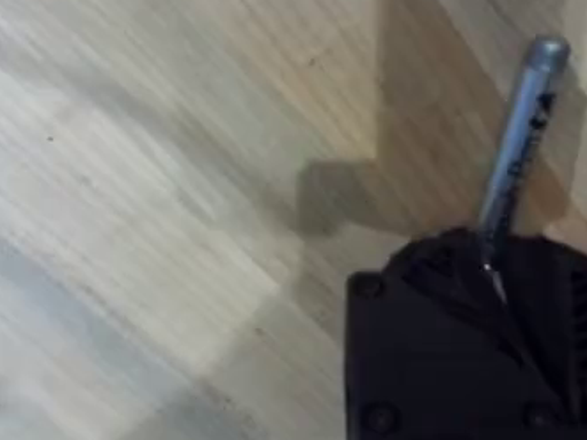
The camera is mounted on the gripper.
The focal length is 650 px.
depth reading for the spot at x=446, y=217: 20.2 cm.
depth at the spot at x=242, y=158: 19.0 cm.
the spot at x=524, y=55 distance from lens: 17.6 cm.
